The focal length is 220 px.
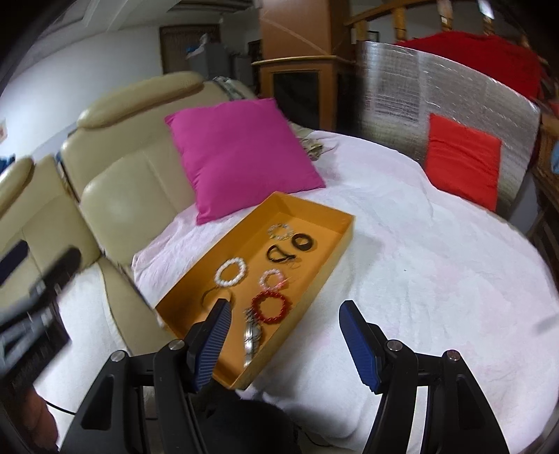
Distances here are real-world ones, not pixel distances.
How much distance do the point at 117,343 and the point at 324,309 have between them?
0.395 m

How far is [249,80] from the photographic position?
3898 mm

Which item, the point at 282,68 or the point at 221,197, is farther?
the point at 282,68

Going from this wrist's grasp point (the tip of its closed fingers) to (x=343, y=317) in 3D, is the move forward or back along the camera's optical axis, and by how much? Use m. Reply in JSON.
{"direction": "back", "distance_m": 0.022}

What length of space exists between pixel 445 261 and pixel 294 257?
1.121 ft

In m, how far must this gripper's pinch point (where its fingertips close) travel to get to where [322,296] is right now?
0.240

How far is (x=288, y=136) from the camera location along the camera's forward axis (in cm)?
59.5

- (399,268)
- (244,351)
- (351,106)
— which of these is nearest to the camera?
(244,351)

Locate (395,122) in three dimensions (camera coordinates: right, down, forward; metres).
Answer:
(0.586, -0.639, 0.874)

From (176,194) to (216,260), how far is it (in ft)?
0.900

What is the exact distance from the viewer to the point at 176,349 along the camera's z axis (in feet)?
0.223

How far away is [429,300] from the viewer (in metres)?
0.322

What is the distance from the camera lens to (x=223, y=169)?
1.622 feet

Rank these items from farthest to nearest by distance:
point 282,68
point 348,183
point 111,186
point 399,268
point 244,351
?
point 282,68
point 348,183
point 111,186
point 399,268
point 244,351

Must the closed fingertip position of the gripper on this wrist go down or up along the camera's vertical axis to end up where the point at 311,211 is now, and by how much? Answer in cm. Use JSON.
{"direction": "up", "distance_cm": 11.0}

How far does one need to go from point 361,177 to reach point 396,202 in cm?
15.9

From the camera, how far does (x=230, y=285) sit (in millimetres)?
385

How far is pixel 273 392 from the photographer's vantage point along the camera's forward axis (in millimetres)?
263

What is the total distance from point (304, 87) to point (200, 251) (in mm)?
912

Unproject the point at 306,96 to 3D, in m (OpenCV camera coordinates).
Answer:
(0.115, -0.727, 0.862)

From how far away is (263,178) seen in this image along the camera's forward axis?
21.45 inches

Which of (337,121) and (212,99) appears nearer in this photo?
(212,99)

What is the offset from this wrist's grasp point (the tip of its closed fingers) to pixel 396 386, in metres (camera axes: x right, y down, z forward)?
(0.036, 0.009, -0.078)

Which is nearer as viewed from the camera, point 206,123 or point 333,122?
point 206,123

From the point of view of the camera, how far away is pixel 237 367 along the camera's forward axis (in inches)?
11.19

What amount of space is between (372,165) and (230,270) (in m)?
0.582

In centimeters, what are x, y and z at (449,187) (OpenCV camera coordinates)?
(69.5, -24.0, 67.3)
